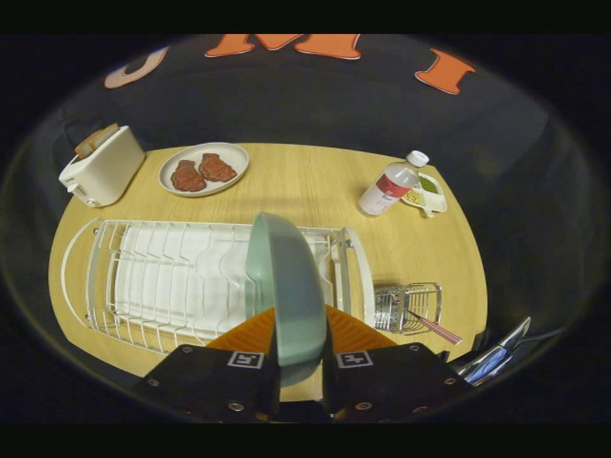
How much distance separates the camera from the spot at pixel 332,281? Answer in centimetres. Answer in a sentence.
Along the camera's viewing axis, the spot at pixel 332,281 is 29.4 centimetres out.
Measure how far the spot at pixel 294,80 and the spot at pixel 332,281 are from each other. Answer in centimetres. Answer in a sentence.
The vector from the spot at pixel 294,80 to the spot at pixel 332,281 has a length of 43.4 centimetres.
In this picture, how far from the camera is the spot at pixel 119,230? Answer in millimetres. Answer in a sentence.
Relative to the camera, the spot at pixel 119,230 sits at a depth of 248 millimetres.
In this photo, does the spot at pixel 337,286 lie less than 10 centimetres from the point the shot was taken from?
No
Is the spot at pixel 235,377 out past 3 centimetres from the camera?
Yes
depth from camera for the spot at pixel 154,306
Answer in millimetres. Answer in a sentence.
The z-distance from the camera to the spot at pixel 154,306 is 215 millimetres.
